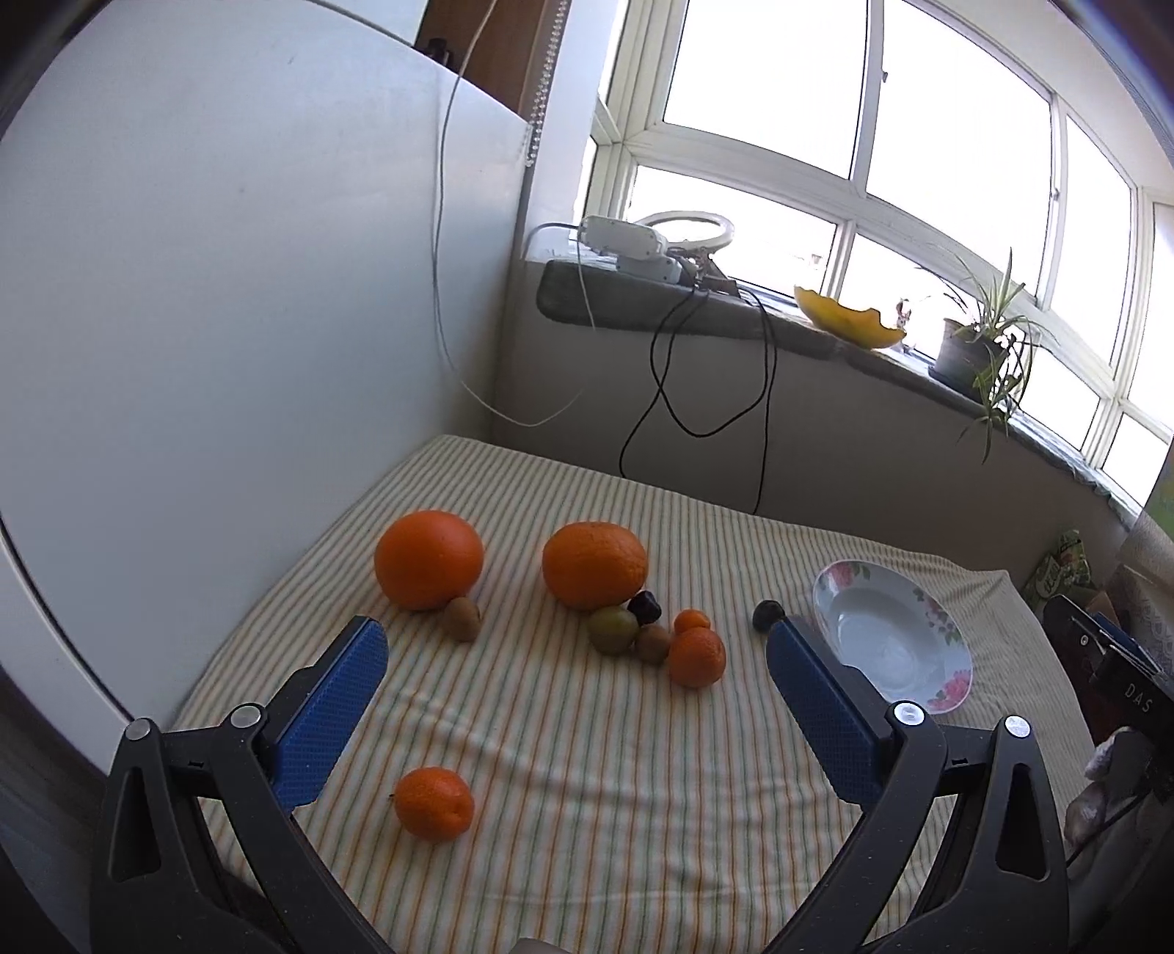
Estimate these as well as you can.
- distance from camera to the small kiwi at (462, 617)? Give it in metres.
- About 0.27 m.
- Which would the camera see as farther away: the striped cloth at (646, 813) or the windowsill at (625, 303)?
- The windowsill.
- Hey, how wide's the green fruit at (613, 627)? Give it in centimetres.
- About 3 cm.
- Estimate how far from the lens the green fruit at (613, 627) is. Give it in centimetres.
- About 28 cm.
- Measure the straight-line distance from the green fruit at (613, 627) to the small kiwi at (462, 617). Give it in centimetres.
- About 10 cm.
